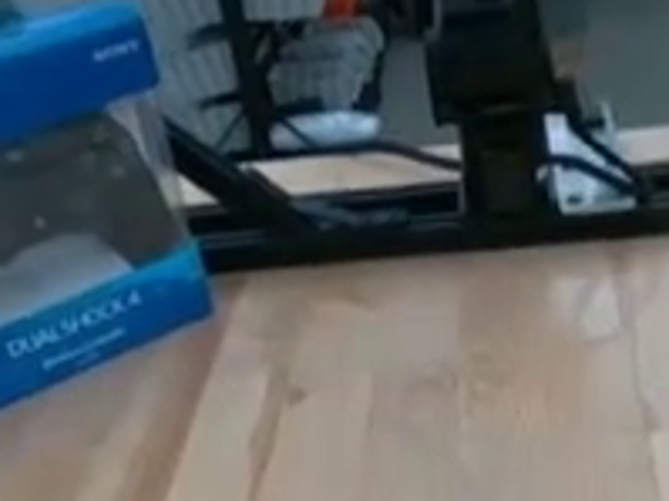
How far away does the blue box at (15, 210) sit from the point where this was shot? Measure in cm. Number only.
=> 60.2
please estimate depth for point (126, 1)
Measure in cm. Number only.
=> 60.9
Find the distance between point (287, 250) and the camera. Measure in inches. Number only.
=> 28.1
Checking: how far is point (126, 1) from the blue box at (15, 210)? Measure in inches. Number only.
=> 4.9
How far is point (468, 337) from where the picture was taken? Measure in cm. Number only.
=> 60.5
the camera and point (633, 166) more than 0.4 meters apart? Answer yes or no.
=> yes
